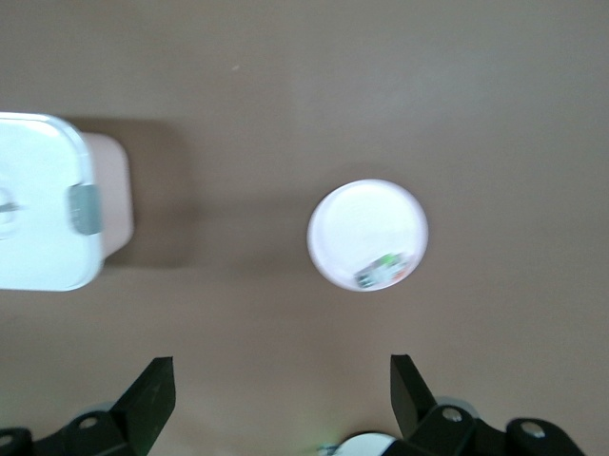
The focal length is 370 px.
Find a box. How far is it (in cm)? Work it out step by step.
Pixel: (43, 199)
Endpoints: (66, 123), (66, 290)
Apparent span = 290 - 123 = 167 px
Physical span ≈ 22.6 cm
Distance from the camera = focal length × physical span / apparent span = 370 × 22.6 / 167 = 50.1 cm
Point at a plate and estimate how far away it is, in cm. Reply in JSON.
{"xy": [366, 223], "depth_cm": 60.3}
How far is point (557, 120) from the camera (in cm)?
54.2
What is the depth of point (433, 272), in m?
0.61
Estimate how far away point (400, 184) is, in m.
0.58
